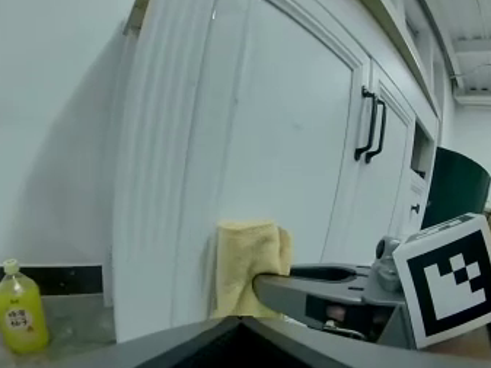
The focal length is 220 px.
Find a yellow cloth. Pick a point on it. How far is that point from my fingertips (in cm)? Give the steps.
Where the fingertips would meet: at (252, 307), depth ≈ 11.0 cm
Yellow cloth: at (251, 248), depth ≈ 19.5 cm
Ahead = object depth - fingertip depth = 19.5 - 11.0 = 8.5 cm
Right of the fingertips ≈ 0.5 cm
Down from the fingertips ≈ -1.6 cm
Straight-line distance = sqrt(ahead^2 + right^2 + down^2) = sqrt(8.5^2 + 0.5^2 + (-1.6)^2) = 8.7 cm
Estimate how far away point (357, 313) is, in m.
0.139
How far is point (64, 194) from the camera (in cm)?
49.3
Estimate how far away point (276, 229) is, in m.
0.198
